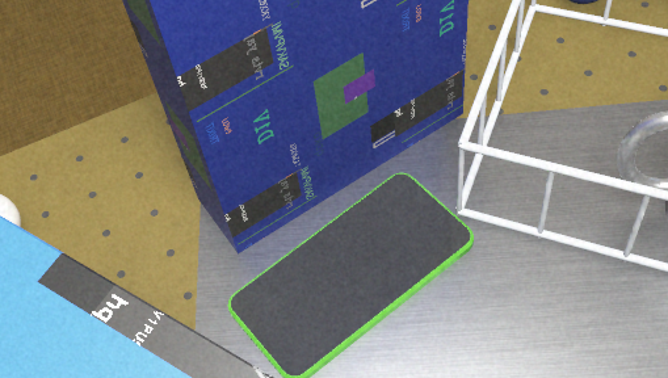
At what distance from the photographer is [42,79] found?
1.687 m

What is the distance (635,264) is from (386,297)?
14.8 cm

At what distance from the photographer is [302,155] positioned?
0.549 meters

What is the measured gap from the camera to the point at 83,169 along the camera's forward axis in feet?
2.075

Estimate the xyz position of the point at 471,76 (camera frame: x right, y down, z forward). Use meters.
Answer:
(0.096, -0.078, 0.648)

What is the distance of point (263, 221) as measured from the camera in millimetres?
574

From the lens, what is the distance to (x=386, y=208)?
0.585 meters

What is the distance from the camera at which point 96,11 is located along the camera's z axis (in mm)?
1773

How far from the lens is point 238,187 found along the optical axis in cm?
53.2

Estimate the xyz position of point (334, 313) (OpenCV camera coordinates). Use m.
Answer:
(0.000, 0.073, 0.548)

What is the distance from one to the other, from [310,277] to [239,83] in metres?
0.147

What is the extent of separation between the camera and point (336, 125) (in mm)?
548

